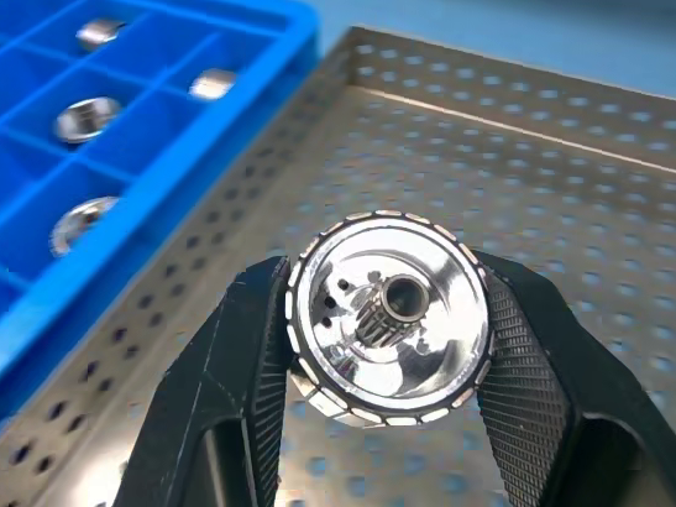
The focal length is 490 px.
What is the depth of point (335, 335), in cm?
8.9
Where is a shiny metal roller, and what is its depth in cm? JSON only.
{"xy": [389, 327], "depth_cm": 8.6}
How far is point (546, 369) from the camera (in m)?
0.066
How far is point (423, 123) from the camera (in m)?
0.307
